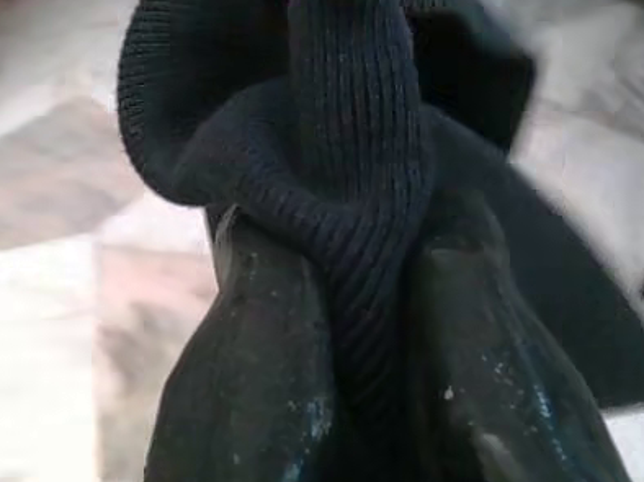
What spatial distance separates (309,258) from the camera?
0.071 metres

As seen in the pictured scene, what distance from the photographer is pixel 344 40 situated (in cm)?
7.4

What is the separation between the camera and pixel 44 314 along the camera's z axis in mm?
818

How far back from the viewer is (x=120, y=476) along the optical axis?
714 mm

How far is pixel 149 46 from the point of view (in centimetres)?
9.6

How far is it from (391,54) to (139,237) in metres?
0.832

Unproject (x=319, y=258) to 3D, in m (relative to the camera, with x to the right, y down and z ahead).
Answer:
(0.000, 0.002, 0.070)

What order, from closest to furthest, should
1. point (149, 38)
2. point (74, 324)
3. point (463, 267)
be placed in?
point (463, 267), point (149, 38), point (74, 324)

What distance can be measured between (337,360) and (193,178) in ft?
0.103

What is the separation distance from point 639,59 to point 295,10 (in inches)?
41.76

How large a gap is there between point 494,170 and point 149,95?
0.054m

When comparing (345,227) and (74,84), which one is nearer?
(345,227)

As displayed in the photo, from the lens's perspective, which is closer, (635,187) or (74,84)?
(635,187)

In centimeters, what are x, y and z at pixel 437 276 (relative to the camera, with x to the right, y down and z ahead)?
(1.2, 0.4, 6.7)

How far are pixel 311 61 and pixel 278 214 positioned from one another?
0.061ft

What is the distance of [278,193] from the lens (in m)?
0.074

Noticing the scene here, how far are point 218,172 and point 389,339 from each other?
0.095ft

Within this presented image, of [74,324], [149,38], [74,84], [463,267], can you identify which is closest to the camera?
[463,267]

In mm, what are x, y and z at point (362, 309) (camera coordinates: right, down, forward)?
(4, 7, 70)

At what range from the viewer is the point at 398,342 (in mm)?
71

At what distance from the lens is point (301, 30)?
0.248 ft

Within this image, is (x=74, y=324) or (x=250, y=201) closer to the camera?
(x=250, y=201)

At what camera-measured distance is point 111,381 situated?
771 mm
